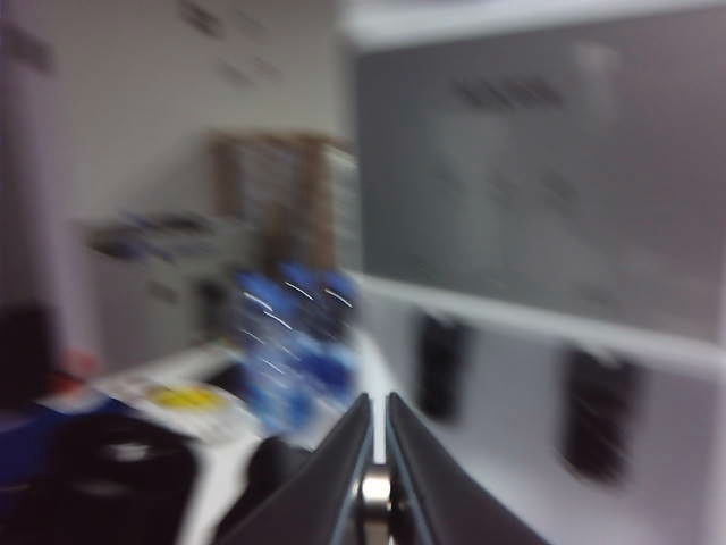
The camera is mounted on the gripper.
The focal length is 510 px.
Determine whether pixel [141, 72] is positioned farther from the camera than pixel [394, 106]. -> Yep.
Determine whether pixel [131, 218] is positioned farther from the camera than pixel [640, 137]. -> Yep.
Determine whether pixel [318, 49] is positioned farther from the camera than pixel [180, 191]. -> Yep.
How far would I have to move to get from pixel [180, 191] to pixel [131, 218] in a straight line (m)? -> 0.2
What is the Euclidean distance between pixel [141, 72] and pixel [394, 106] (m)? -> 2.0
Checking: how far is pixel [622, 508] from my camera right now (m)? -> 0.3
